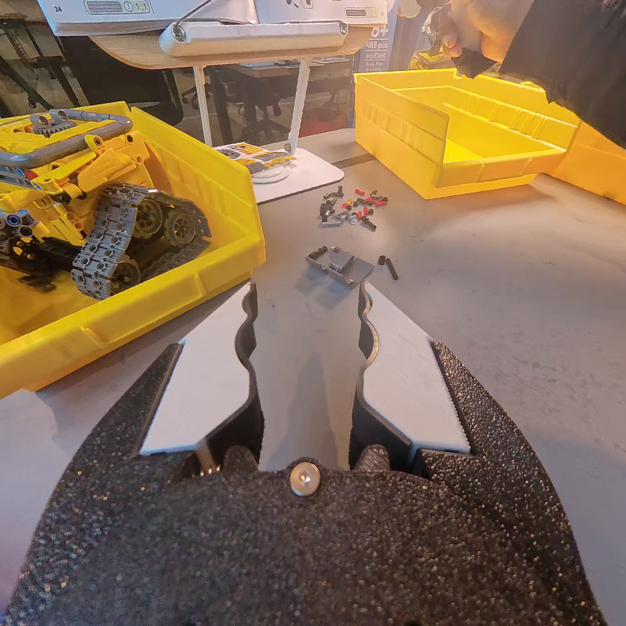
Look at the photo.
- camera range to the point at (313,313) (cm): 23.9
- range to the point at (11,374) (cm): 15.4
- the point at (61,290) compared to the point at (85,419), nearer: point at (85,419)
- the point at (419,153) camera distance (cm): 35.7
- real distance the point at (419,153) to the point at (313,313) (cm): 28.7
